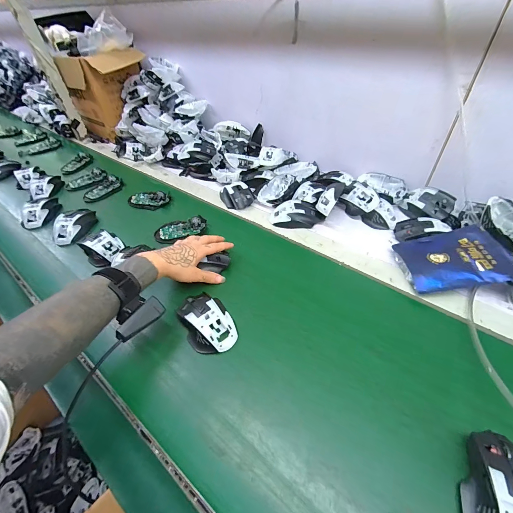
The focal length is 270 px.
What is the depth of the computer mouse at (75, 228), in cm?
63.7
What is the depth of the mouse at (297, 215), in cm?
61.5
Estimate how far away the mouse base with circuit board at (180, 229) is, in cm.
61.7
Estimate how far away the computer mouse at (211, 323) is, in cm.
43.6
